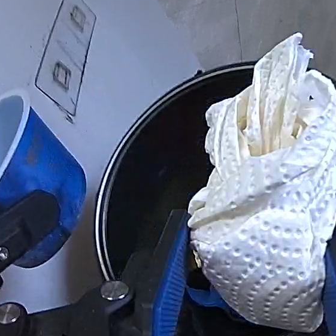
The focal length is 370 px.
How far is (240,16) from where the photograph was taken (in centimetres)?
128.0

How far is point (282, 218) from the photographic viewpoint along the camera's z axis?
9.8 cm

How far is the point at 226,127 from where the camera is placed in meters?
0.131

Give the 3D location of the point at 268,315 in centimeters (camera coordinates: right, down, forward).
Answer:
(2.9, 4.7, 10.6)

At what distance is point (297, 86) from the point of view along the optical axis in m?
0.114

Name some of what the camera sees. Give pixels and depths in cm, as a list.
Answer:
- crumpled white paper towel [276,185]: 9.9 cm

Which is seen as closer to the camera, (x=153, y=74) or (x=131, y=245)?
(x=131, y=245)

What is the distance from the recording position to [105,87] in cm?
53.8

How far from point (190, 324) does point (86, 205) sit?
0.692ft

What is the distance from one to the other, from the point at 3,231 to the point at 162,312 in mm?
80

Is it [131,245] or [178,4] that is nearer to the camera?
[131,245]

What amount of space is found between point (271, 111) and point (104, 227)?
0.221 meters

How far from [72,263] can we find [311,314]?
33.5cm

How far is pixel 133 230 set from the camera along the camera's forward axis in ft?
1.095

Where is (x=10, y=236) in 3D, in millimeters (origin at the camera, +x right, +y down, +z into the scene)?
(-61, 27, 130)

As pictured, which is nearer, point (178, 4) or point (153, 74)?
point (153, 74)

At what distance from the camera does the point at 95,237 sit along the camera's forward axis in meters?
0.303

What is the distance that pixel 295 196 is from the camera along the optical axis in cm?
9.8
